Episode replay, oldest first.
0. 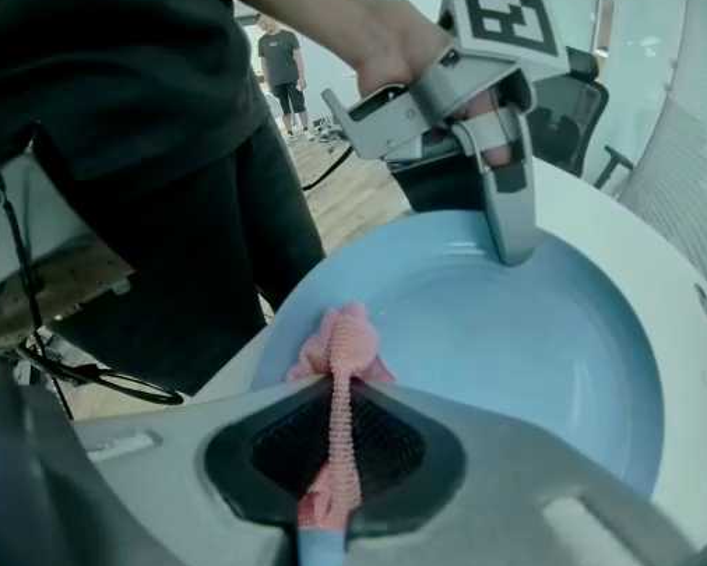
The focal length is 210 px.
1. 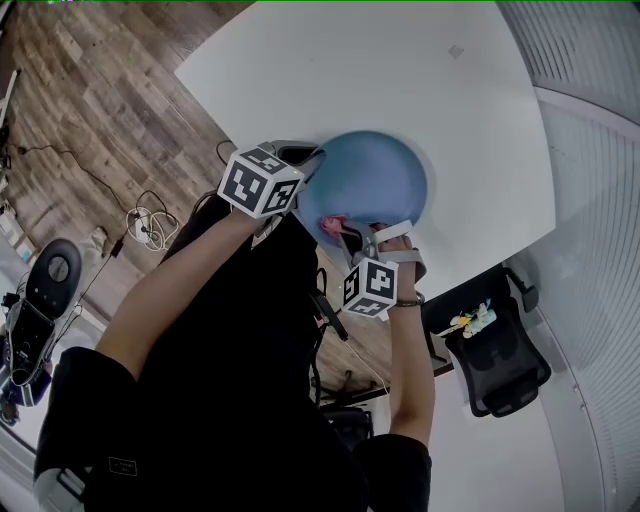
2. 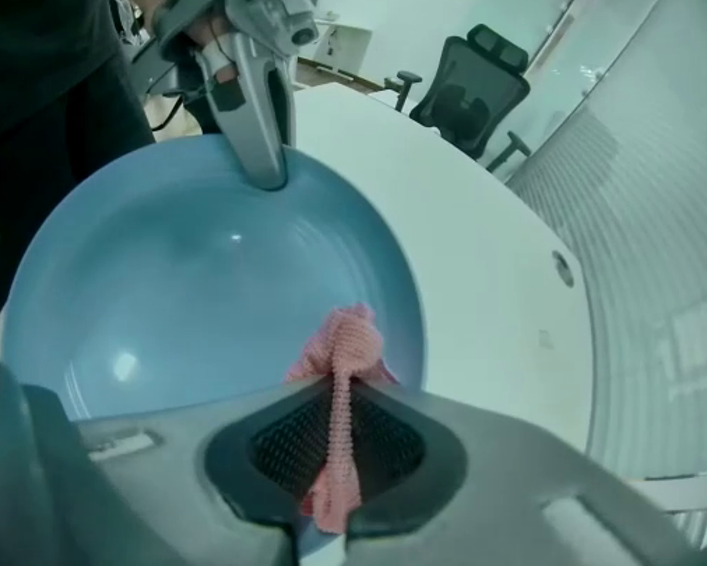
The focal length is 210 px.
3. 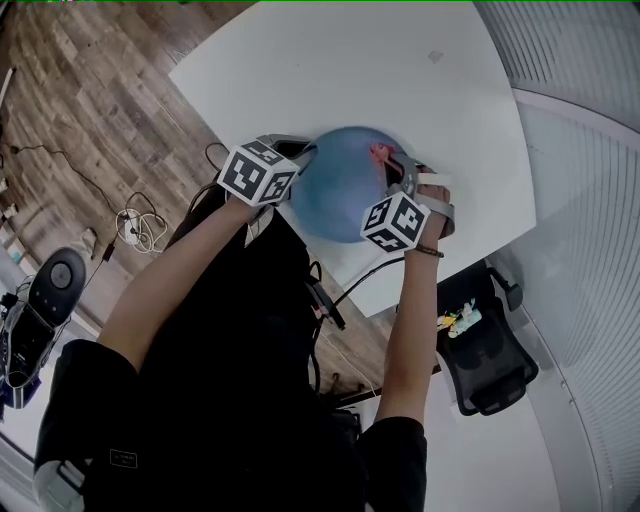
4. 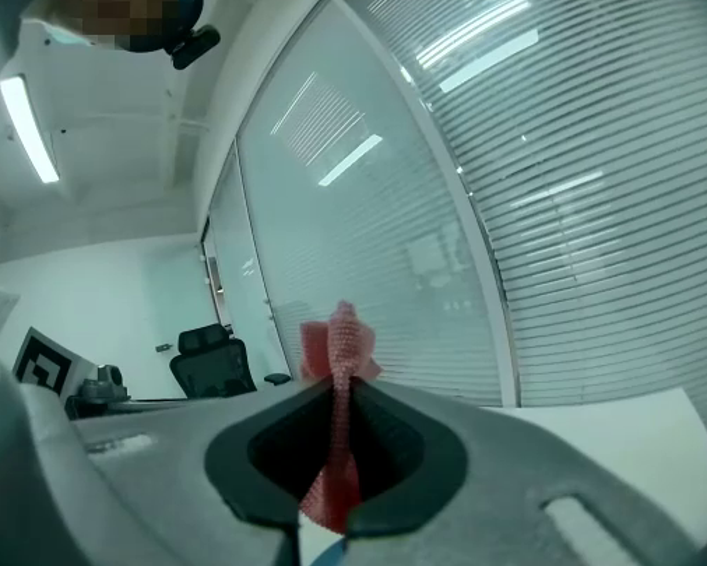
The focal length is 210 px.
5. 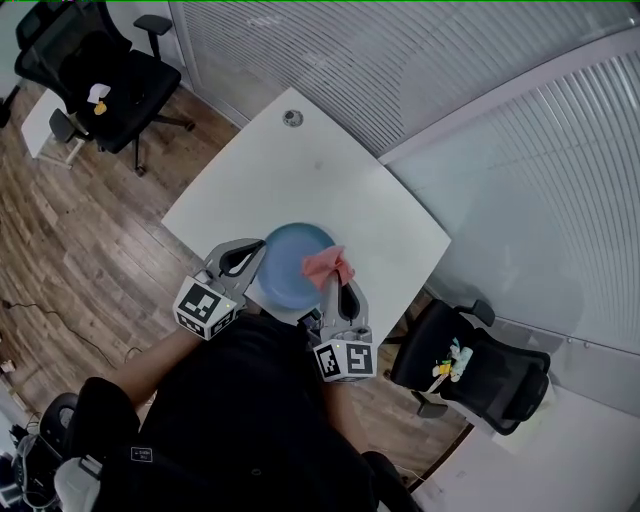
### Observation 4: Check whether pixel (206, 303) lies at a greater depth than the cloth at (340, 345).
Yes.

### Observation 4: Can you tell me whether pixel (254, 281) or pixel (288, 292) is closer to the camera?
Pixel (288, 292), it seems.

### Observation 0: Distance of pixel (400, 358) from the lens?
Pixel (400, 358) sits about 130 millimeters away.

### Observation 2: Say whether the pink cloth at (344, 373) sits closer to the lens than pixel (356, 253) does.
Yes.

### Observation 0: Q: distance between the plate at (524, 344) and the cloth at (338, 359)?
125 millimeters

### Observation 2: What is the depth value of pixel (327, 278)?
That's 140 millimeters.

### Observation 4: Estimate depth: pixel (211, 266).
It's roughly 2730 millimeters from the lens.

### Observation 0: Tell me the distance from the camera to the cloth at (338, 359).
That's 109 millimeters.

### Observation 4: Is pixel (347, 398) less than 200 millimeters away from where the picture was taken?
Yes.

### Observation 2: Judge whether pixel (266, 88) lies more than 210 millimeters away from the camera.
No.

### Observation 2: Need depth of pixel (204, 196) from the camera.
Pixel (204, 196) sits about 132 millimeters away.

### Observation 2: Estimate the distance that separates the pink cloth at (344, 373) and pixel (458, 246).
Roughly 169 millimeters in a straight line.

